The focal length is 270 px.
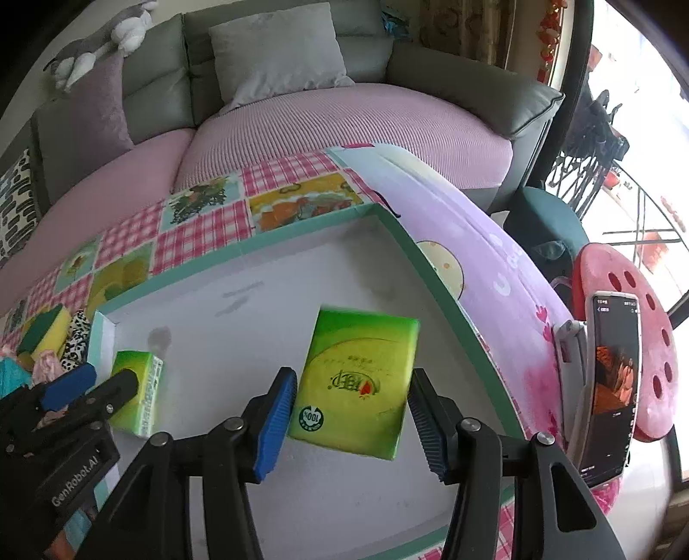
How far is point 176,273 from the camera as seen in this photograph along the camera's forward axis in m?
0.185

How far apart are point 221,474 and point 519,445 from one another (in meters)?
0.089

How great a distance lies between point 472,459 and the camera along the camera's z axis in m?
0.057

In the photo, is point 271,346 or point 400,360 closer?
point 400,360

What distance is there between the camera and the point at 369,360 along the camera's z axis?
106mm

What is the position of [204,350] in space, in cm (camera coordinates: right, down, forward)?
(-10.7, 3.4, 17.4)

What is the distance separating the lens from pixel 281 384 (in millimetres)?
96

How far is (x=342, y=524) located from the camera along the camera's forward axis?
0.374 ft

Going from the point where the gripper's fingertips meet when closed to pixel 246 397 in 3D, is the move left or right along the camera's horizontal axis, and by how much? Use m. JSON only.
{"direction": "left", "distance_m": 0.068}

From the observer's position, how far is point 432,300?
17.5 centimetres

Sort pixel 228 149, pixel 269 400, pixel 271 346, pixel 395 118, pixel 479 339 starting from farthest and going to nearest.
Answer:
1. pixel 395 118
2. pixel 228 149
3. pixel 271 346
4. pixel 479 339
5. pixel 269 400

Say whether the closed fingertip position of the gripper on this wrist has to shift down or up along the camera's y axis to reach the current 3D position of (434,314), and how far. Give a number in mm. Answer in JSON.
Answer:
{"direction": "up", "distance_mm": 29}

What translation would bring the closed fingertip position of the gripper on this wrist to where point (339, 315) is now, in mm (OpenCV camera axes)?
(-5, -32, -14)

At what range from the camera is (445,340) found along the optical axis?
0.544 feet

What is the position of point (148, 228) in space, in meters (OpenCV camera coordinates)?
(-0.263, -0.100, 0.263)

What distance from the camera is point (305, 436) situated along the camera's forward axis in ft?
0.315

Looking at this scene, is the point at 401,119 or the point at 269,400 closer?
the point at 269,400

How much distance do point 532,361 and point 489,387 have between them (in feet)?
0.222

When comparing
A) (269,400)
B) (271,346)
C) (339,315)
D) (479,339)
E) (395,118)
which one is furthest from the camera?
(395,118)

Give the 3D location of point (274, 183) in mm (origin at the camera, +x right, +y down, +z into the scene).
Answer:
(-91, -146, 290)

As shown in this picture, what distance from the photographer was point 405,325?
4.42 inches

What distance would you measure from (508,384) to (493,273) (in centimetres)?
9.9

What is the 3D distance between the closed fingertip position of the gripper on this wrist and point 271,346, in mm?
71

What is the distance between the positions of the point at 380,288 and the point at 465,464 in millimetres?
147

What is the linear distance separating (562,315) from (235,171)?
0.437 metres

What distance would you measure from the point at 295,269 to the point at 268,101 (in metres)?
0.615

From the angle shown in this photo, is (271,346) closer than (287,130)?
Yes
